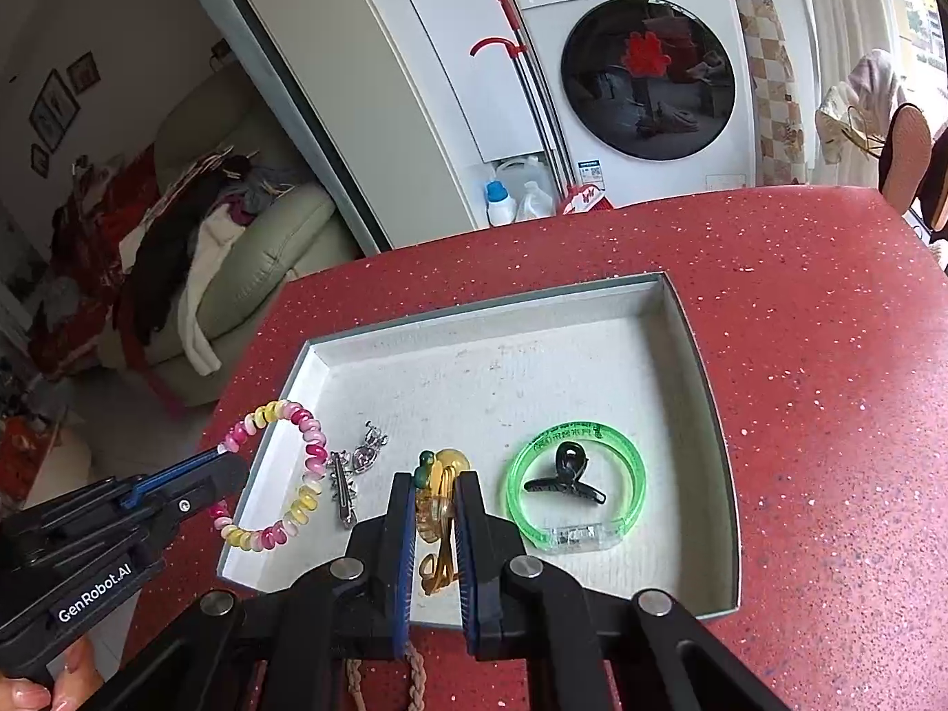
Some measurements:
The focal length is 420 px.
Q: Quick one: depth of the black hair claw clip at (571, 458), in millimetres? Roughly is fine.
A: 209 mm
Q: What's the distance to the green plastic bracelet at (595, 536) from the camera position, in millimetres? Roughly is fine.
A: 189 mm
